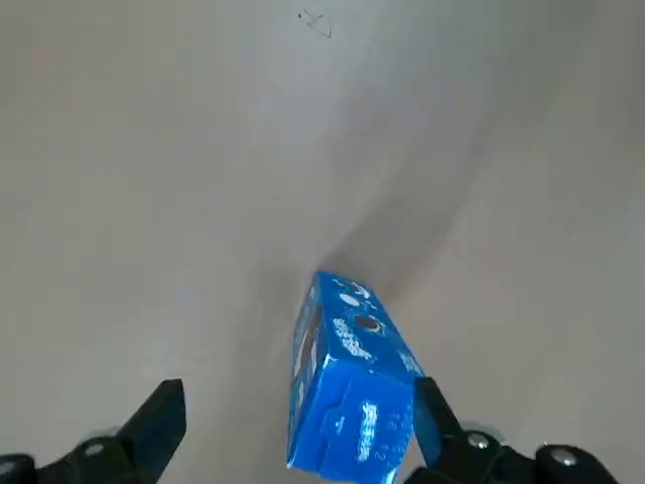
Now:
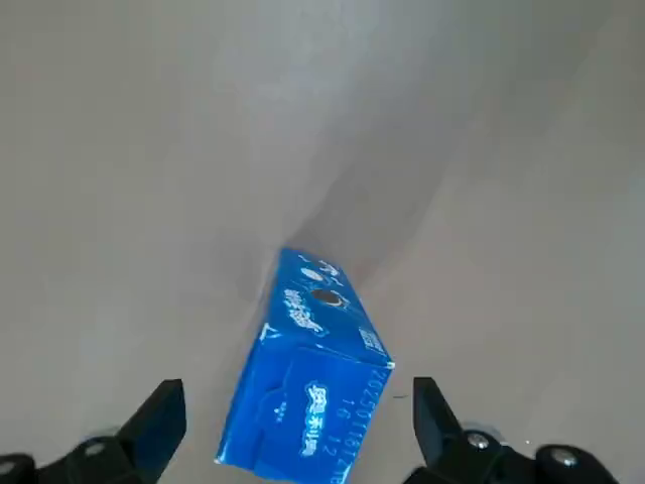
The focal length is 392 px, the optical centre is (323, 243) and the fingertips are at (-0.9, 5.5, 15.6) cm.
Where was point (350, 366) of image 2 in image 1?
[395, 387]
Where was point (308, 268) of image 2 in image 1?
[345, 293]
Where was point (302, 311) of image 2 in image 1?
[352, 340]
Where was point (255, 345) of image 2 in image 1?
[317, 370]
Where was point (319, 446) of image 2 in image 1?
[372, 452]
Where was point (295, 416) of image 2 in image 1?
[351, 428]
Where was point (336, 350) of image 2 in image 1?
[383, 374]
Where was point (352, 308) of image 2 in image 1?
[389, 331]
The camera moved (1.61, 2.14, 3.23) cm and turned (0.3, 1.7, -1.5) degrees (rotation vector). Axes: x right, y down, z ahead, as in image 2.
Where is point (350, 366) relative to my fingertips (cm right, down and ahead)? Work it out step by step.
Match in image 1: (395, 387)
Lens distortion: small
With the camera's turn undone = (395, 387) rotated by (-0.3, -1.7, 1.5) degrees = (379, 390)
Disparity in x = 379 − 350 = 29 px
Pixels from centre = 379 − 323 = 56 px
Depth = (focal length × move right − pixels from centre × move ahead) ÷ disparity = (392 × 1.61 − 56 × 3.23) ÷ 29 = (631.12 − 180.88) ÷ 29 = 450.24 ÷ 29 = 15.5 cm
Right of the camera = (x − centre x) × depth ÷ focal length = (350 − 323) × 15.5 ÷ 392 = 1.1 cm
Down from the camera = (y − centre y) × depth ÷ focal length = (366 − 243) × 15.5 ÷ 392 = 4.9 cm
From the fingertips = (right, down, depth) − fingertips = (1.1, 4.9, 15.5) − (-0.9, 5.5, 15.6) = (2.0, -0.6, -0.1) cm
Between the fingers? yes
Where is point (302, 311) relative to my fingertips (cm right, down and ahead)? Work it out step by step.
Match in image 1: (352, 340)
Lens distortion: small
With the camera's turn undone = (352, 340) rotated by (-0.3, -1.7, 1.5) degrees = (338, 343)
Disparity in x = 338 − 302 = 36 px
Pixels from centre = 338 − 323 = 15 px
Depth = (focal length × move right − pixels from centre × move ahead) ÷ disparity = (392 × 1.61 − 15 × 3.23) ÷ 36 = (631.12 − 48.45) ÷ 36 = 582.67 ÷ 36 = 16.2 cm
Right of the camera = (x − centre x) × depth ÷ focal length = (302 − 323) × 16.2 ÷ 392 = -0.9 cm
Down from the camera = (y − centre y) × depth ÷ focal length = (311 − 243) × 16.2 ÷ 392 = 2.8 cm
From the fingertips = (right, down, depth) − fingertips = (-0.9, 2.8, 16.2) − (-0.9, 5.5, 15.6) = (0.0, -2.7, 0.6) cm
Between the fingers? no
